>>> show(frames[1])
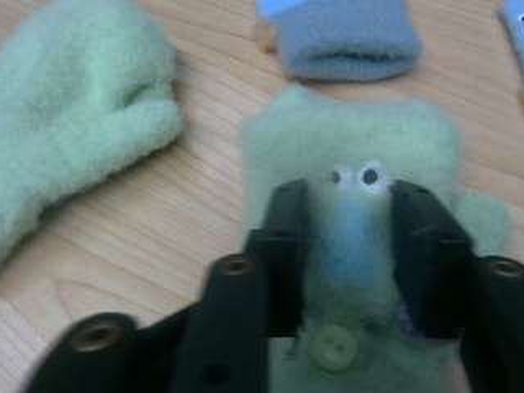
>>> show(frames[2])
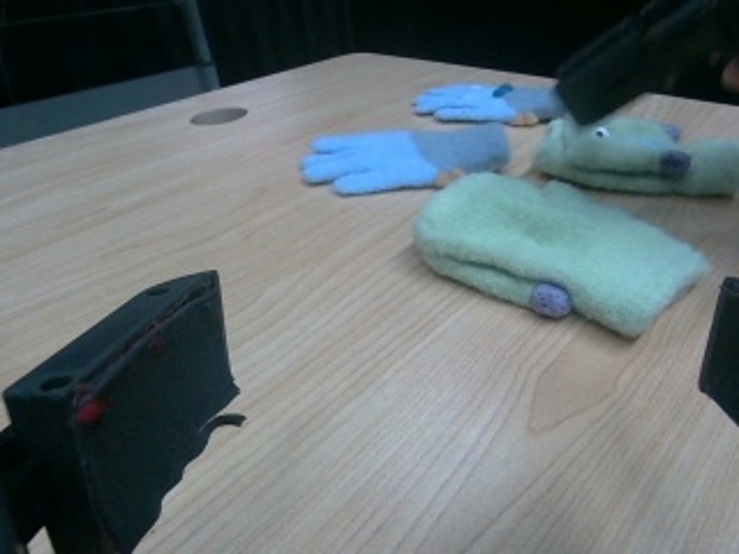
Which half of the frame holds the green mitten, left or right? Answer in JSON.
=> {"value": "right"}
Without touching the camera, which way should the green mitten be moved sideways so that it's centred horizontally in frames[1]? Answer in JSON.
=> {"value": "right"}
